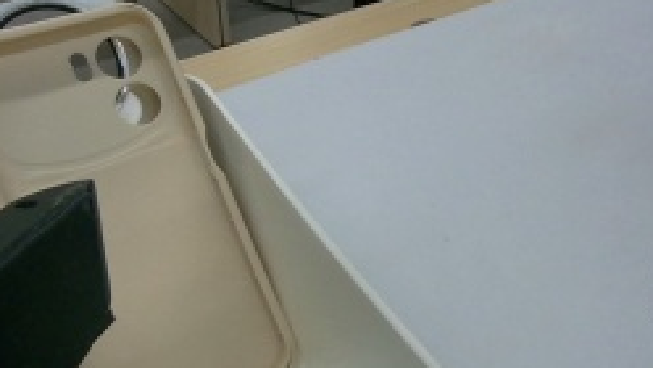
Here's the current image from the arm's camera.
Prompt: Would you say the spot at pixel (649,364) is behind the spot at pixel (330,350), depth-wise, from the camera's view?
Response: Yes.

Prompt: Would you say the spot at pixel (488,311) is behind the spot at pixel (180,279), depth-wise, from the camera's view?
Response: Yes.

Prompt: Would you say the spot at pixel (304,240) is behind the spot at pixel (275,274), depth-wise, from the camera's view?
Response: No.

